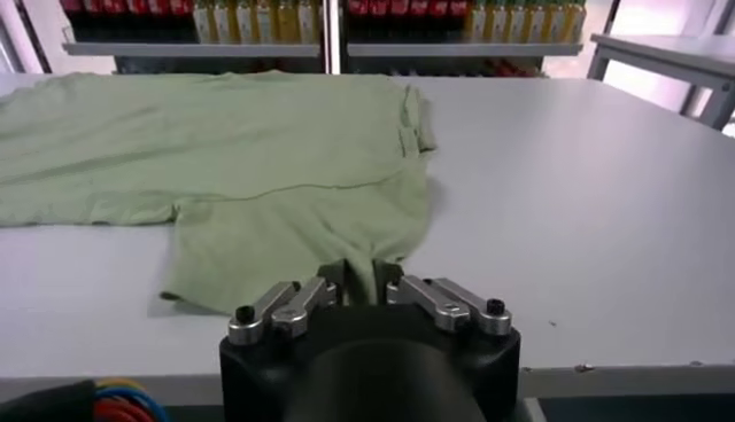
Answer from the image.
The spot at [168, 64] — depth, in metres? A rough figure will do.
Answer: 1.44 m
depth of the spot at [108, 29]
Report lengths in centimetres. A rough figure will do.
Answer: 142 cm
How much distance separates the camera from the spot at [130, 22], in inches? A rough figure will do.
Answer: 56 in
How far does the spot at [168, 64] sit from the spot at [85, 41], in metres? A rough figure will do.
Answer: 0.29 m
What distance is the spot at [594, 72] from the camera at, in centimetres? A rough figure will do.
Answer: 131 cm
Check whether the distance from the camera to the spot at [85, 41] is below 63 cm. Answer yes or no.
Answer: no
